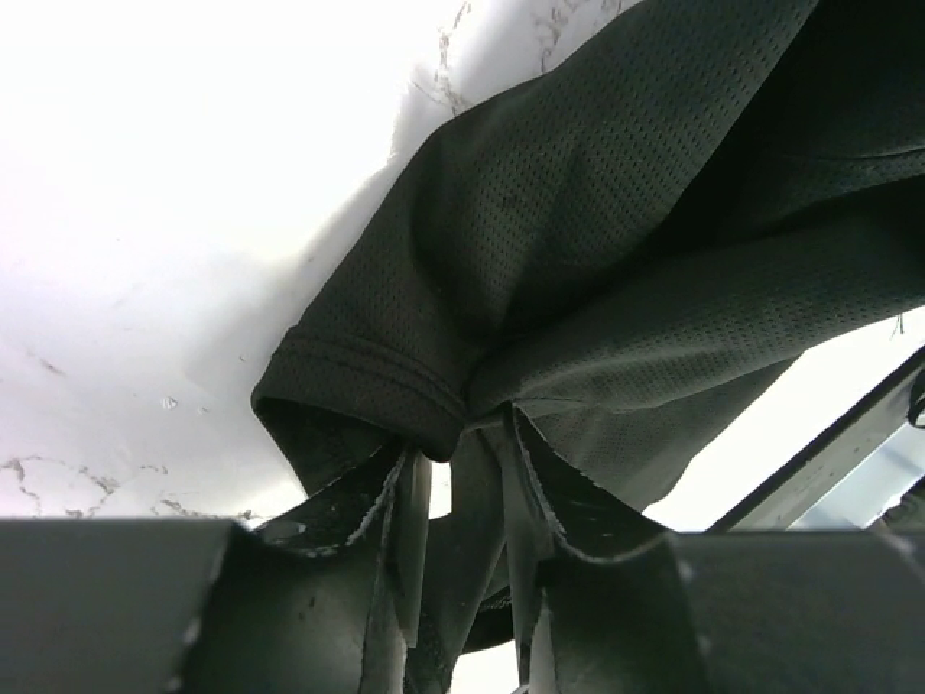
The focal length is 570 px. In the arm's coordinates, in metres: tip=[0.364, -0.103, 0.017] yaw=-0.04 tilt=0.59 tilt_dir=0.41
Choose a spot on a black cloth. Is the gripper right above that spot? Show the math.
Black cloth: pixel (614, 246)
Going straight down, the gripper lands at: (464, 419)
Error right in the picture ≈ 0.024 m
Error up in the picture ≈ 0.052 m
Picture right, in the arm's axes = (cos(yaw), sin(yaw)) = (cos(-0.04), sin(-0.04)) = (0.999, -0.040)
Picture up, in the arm's axes = (-sin(yaw), cos(yaw)) = (0.040, 0.999)
Move = error right × picture right + error up × picture up = 0.024 × (0.999, -0.040) + 0.052 × (0.040, 0.999) = (0.026, 0.051) m
Goal = tip + move = (0.364, -0.103) + (0.026, 0.051) = (0.390, -0.052) m
Distance to move = √(0.026² + 0.051²) = 0.057 m
Lined up (within 0.02 m)? 0.057 ≥ 0.02, so no
